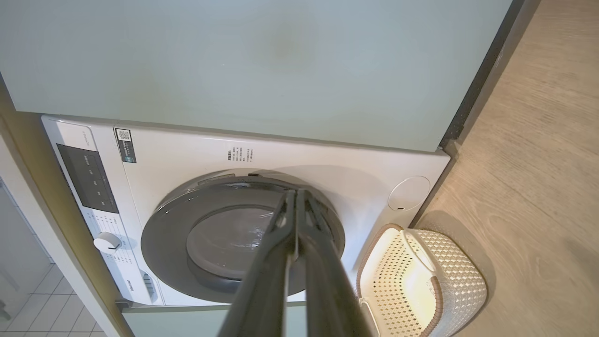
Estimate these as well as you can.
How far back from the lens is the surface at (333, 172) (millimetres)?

about 498 millimetres

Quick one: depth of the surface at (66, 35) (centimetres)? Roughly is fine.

about 30 centimetres

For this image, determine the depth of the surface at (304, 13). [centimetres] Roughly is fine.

about 33 centimetres

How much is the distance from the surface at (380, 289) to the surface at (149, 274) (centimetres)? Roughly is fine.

about 64 centimetres

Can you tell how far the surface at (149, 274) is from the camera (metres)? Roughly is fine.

about 0.60 metres

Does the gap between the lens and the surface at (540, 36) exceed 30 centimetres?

yep

